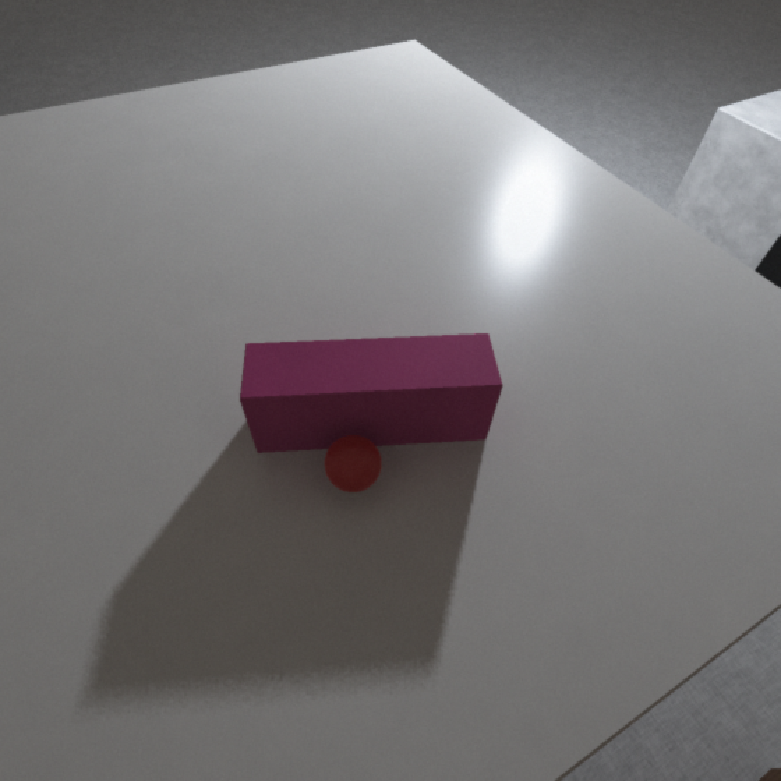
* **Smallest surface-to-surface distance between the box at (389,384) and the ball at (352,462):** 0.2 inches
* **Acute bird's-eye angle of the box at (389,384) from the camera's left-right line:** 5 degrees
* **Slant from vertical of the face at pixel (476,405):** 0 degrees
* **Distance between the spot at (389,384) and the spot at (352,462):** 2.4 inches
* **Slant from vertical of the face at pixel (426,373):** 90 degrees
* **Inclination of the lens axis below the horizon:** 52 degrees
